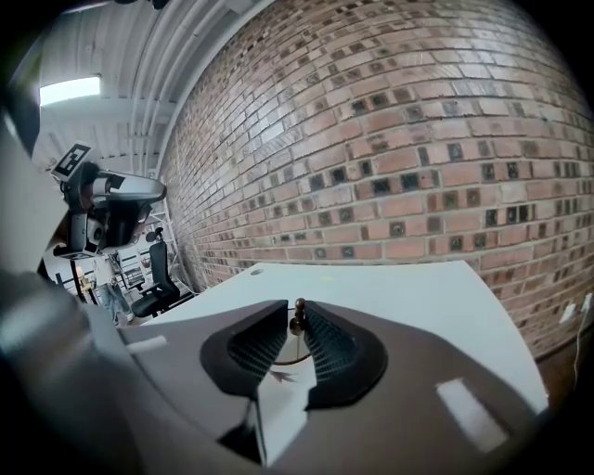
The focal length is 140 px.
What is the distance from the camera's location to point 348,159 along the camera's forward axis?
0.362m

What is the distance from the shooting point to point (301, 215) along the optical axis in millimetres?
496

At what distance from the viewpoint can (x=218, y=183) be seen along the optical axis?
0.733m

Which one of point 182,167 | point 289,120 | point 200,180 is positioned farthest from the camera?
point 182,167

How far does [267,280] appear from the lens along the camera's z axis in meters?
0.482

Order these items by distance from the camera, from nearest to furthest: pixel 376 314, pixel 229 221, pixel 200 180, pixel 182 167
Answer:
pixel 376 314 < pixel 229 221 < pixel 200 180 < pixel 182 167

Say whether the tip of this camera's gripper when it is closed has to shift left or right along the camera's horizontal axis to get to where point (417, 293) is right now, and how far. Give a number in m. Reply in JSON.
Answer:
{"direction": "right", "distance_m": 0.268}

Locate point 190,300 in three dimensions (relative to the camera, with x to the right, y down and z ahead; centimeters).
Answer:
(-38.7, 24.1, 40.7)

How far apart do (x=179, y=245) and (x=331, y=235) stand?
220.6cm

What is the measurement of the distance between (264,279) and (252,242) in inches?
9.82

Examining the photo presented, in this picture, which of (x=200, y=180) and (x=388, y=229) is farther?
(x=200, y=180)

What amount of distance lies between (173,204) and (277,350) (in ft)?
7.152

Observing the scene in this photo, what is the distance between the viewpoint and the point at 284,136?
0.447 metres

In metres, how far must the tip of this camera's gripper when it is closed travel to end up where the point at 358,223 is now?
0.355

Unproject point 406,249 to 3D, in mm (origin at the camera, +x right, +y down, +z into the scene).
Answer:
(308, 44, 336)

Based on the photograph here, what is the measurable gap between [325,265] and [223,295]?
0.374 meters

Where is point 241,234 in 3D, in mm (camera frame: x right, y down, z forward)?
(-299, 3, 718)

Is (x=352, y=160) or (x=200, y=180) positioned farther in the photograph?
(x=200, y=180)

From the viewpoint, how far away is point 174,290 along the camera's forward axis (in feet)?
4.173

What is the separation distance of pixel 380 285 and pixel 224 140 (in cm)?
93.1

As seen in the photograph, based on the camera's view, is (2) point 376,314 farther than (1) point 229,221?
No

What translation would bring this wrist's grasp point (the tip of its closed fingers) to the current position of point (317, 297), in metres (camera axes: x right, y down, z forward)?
(0.058, 0.108, 0.228)

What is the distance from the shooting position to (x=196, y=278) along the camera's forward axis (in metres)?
1.572

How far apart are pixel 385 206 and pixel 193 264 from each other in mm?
1933

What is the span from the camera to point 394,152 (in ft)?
0.959

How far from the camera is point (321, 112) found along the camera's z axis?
35.7cm

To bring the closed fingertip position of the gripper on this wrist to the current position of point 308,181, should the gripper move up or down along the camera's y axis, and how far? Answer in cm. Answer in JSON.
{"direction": "up", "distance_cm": 22.6}
